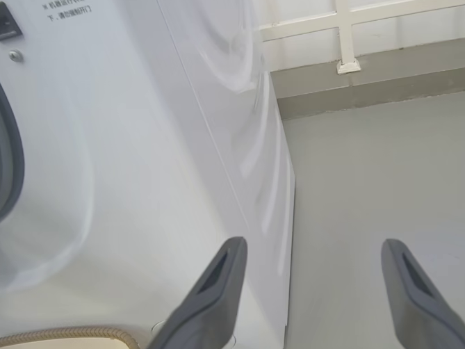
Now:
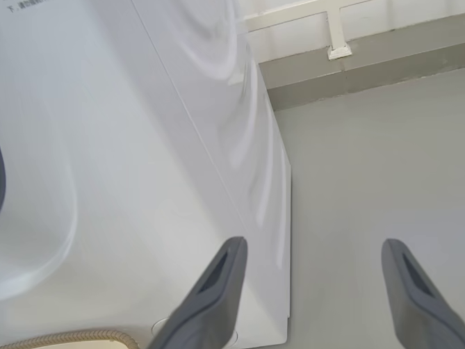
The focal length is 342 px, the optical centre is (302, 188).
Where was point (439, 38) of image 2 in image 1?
[447, 60]
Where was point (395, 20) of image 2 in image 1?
[404, 39]
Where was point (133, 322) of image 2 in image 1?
[134, 322]
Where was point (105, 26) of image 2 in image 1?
[140, 40]
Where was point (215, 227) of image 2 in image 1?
[220, 232]
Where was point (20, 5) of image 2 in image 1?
[60, 15]
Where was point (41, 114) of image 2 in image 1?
[67, 116]
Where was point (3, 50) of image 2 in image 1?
[37, 53]
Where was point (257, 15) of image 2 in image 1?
[270, 26]
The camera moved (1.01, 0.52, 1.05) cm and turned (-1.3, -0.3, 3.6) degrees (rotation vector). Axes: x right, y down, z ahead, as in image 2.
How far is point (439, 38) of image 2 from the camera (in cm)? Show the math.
In image 1: (447, 60)
Lens distortion: small
Without the rotation = (447, 60) rotated by (1.3, 0.3, -3.6) degrees = (442, 42)
Disparity in y = 42 - 38 = 4 px, too small to triangulate
Depth: about 90.3 cm
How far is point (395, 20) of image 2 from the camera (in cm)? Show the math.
In image 1: (404, 39)
Lens distortion: small
Without the rotation = (404, 39) rotated by (1.3, 0.3, -3.6) degrees = (397, 23)
Disparity in y = 23 - 20 = 3 px, too small to triangulate
Depth: about 98.4 cm
